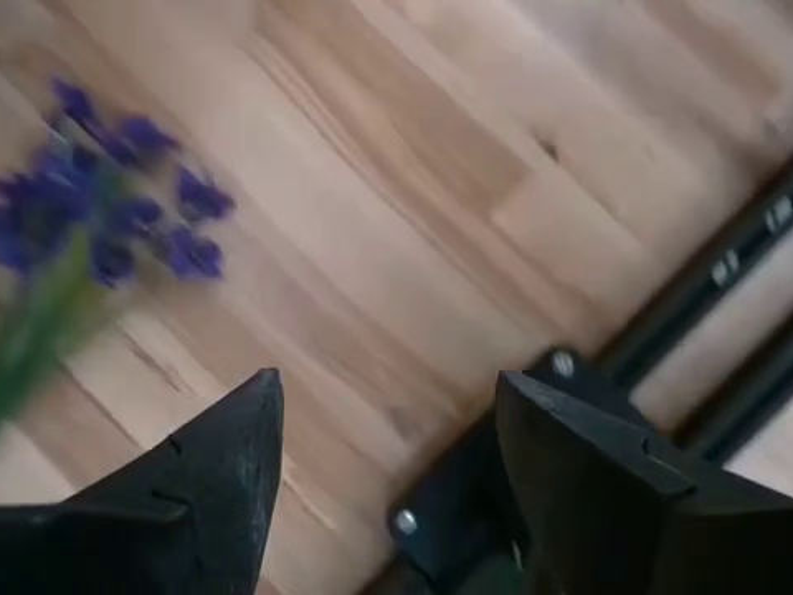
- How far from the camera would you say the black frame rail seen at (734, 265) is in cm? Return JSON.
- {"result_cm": 26.5}
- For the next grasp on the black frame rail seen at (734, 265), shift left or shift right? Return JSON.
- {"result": "right"}
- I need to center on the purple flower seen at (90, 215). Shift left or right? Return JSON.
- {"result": "left"}
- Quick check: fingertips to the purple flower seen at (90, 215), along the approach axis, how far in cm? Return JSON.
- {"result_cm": 17.3}
